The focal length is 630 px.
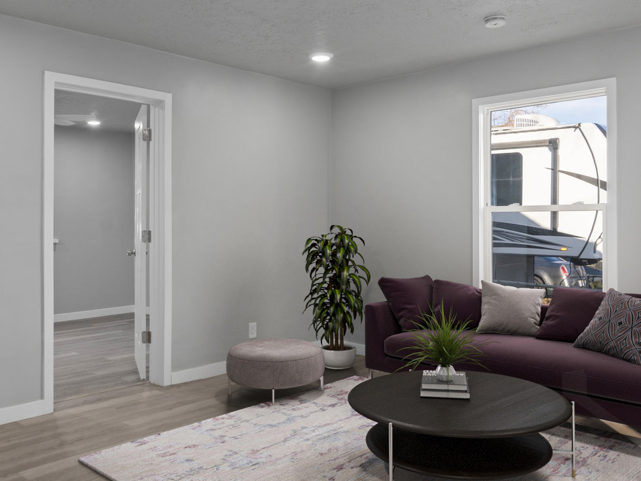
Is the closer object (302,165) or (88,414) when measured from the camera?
(88,414)

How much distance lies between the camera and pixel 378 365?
4767 millimetres

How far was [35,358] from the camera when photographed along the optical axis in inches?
164

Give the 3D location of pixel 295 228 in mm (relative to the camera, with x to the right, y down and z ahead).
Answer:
(-229, -122, 5851)

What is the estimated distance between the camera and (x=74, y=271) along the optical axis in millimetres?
8025

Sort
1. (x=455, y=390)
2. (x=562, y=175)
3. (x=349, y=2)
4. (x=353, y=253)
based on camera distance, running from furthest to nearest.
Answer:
(x=353, y=253) → (x=562, y=175) → (x=349, y=2) → (x=455, y=390)

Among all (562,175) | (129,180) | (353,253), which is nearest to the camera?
(562,175)

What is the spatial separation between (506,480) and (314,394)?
1.80 metres

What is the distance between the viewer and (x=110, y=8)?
384 centimetres

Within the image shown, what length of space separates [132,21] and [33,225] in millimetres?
1477

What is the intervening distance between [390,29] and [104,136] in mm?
5139

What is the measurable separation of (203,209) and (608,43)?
325cm

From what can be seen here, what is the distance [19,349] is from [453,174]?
3.46 meters

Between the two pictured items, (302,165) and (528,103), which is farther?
(302,165)

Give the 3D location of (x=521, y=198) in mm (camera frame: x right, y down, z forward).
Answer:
(1570, -332, 4905)

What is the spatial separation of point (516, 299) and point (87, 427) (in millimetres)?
2942

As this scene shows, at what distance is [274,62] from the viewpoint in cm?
517

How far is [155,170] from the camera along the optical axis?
4.93m

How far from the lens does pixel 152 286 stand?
16.4 ft

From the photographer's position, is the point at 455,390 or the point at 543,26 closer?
the point at 455,390

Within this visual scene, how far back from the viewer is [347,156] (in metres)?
6.02

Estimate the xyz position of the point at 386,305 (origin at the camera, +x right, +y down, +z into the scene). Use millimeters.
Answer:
(510, 490, 4859)

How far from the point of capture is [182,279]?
4.99 meters
